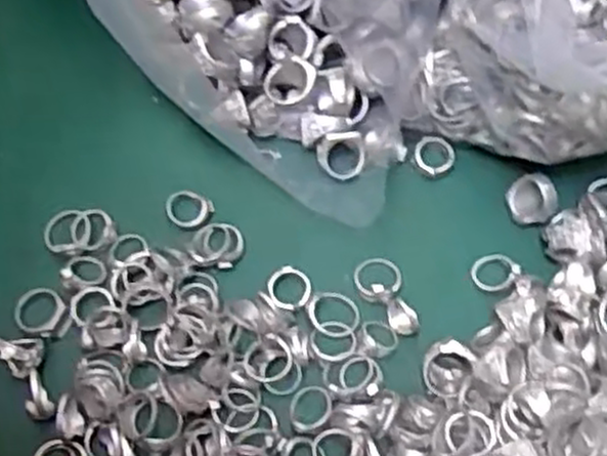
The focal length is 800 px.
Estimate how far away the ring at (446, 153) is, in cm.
44.1
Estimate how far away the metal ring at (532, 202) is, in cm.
42.6
